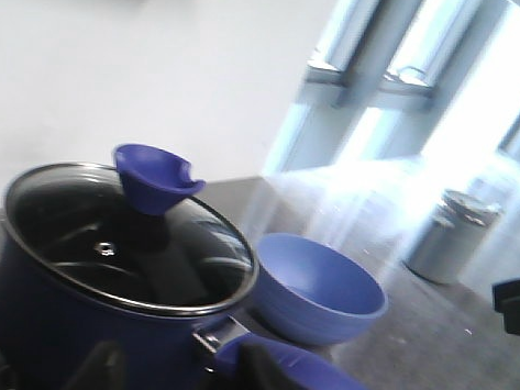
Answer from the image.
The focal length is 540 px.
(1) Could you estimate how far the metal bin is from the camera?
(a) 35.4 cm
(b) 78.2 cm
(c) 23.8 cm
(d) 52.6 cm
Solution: (b) 78.2 cm
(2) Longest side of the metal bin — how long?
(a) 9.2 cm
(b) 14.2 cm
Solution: (b) 14.2 cm
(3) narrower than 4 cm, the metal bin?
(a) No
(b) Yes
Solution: (a) No
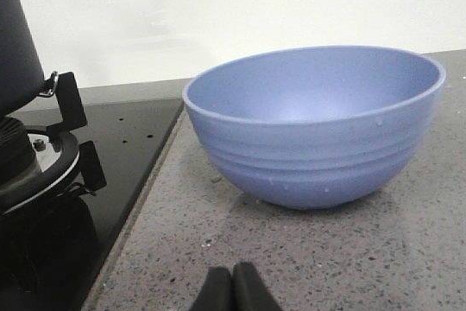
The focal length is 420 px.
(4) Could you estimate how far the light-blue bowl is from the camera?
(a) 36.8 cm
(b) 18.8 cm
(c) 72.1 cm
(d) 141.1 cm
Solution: (b) 18.8 cm
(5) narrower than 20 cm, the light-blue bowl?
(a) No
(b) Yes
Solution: (b) Yes
